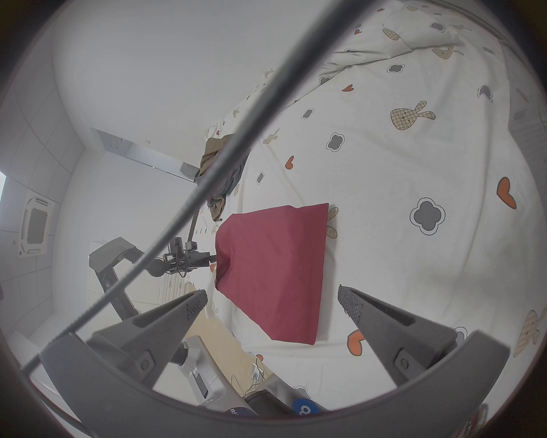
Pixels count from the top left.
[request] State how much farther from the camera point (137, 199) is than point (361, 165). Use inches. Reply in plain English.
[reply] Measured from the camera, point (137, 199) sits behind point (361, 165) by 83.7 in.
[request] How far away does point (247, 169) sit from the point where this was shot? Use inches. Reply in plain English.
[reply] The estimated depth of point (247, 169) from the camera is 23.6 in.
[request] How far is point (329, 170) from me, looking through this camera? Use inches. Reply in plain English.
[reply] The image puts point (329, 170) at a depth of 11.2 in.
